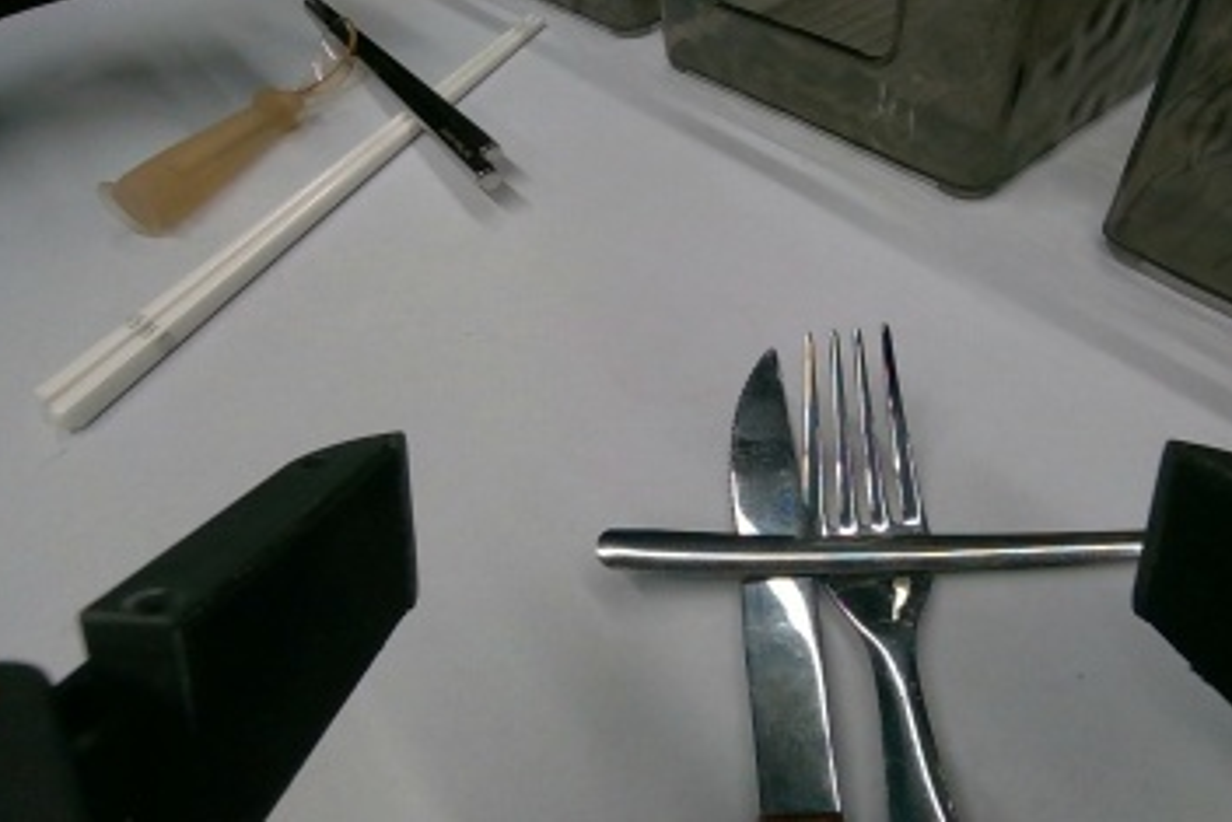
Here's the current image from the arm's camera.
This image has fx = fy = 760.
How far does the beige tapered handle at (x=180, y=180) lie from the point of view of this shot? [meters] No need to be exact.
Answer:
0.27 m, roughly.
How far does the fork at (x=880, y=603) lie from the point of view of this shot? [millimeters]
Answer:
Its depth is about 142 mm.
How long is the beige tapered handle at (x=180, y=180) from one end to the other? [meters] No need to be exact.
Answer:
around 0.08 m
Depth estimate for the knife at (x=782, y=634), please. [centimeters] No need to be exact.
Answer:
Around 14 cm.
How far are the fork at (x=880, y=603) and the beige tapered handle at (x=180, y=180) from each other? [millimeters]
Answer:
About 276 mm apart.
